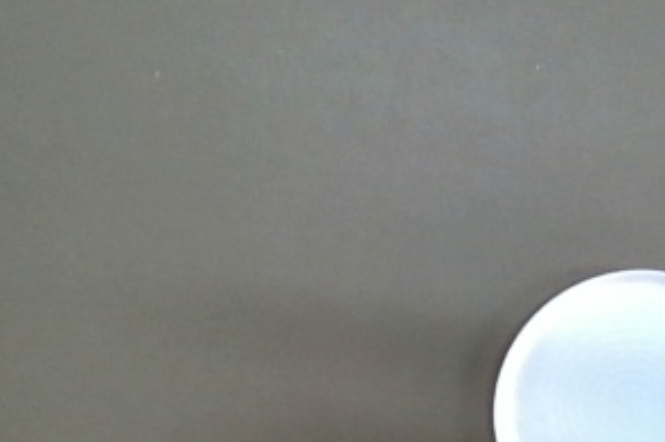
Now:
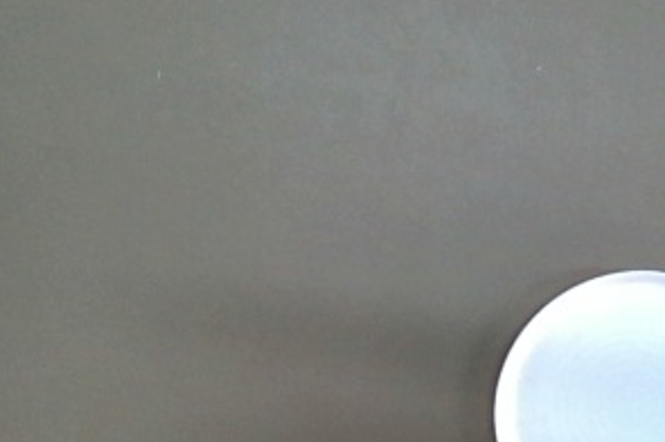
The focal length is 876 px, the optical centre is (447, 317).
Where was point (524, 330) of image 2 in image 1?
[523, 329]
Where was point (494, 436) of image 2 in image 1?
[493, 435]
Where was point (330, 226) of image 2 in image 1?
[329, 225]
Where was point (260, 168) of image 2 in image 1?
[259, 167]
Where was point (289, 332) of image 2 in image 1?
[288, 331]
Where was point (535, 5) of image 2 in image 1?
[534, 4]
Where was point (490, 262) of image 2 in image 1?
[489, 261]
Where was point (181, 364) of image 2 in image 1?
[180, 363]
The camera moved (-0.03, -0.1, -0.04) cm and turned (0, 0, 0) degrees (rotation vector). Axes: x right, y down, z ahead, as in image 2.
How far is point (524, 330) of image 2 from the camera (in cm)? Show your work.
Same point in image 1: (523, 329)
Lens distortion: small
Corrected for the turn = (523, 329) rotated by (0, 0, 0) degrees = (523, 329)
Parallax in x = 523 - 524 = -1 px, too small to triangulate
Depth ~ 56.0 cm
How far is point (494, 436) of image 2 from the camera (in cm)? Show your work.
Same point in image 1: (493, 435)
Lens distortion: small
Corrected for the turn = (493, 435) rotated by (0, 0, 0) degrees = (493, 435)
Parallax in x = 493 - 494 = -1 px, too small to triangulate
Depth ~ 58.8 cm
